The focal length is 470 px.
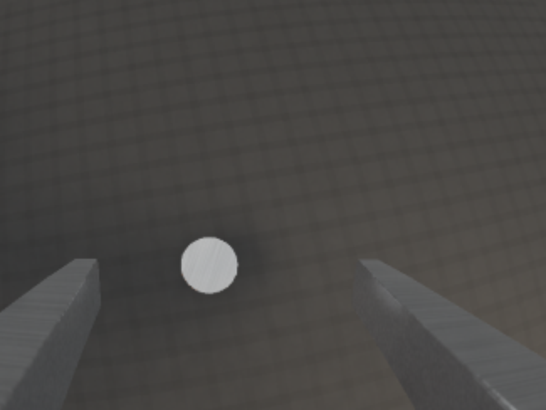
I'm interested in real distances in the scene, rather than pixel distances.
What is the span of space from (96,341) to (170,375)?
0.032 meters

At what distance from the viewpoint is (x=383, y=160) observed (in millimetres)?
212

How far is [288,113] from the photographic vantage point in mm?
213

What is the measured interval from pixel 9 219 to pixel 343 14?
197 millimetres

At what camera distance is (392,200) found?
0.676 ft

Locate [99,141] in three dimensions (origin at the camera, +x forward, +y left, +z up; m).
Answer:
(0.196, 0.076, 0.028)

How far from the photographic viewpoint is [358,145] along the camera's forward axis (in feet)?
0.697

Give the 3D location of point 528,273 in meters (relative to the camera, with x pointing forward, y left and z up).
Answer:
(0.205, -0.126, -0.033)

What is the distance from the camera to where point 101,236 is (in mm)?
183

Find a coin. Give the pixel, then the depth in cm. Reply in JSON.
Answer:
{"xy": [209, 264], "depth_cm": 18.4}

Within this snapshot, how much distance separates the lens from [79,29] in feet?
0.703

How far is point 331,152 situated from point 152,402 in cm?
13.1

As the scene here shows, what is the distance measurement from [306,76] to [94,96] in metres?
0.102

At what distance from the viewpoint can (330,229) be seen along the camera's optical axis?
0.198 metres

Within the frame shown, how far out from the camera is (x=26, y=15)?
0.701 feet
